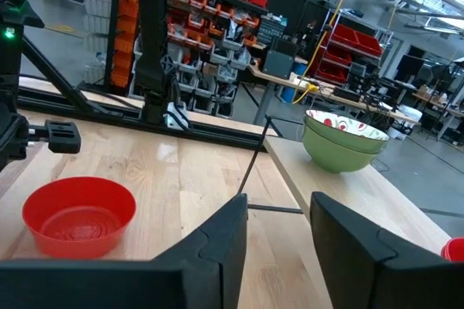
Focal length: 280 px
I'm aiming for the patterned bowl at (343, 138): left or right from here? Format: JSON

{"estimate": "right"}

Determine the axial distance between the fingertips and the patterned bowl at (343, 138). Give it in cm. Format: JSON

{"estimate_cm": 22.4}

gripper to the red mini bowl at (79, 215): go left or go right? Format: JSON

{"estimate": "left"}

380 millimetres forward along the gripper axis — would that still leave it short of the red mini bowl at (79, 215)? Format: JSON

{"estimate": false}

